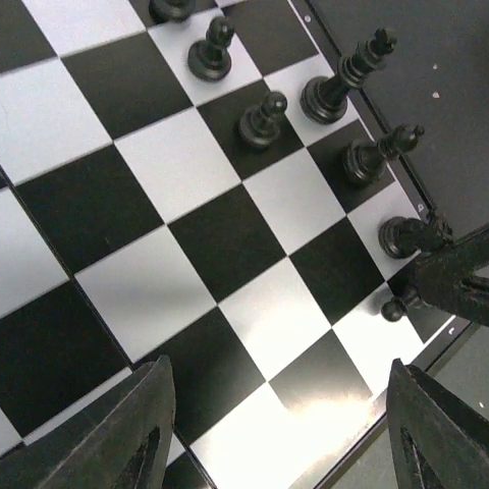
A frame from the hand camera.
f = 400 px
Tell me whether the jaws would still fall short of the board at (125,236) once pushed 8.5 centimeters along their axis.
Nope
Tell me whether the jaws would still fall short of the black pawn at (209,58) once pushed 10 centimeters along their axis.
Nope
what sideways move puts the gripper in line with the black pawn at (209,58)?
My estimate is 2.6 centimeters to the left.
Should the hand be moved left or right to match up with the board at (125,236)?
I'm going with left.
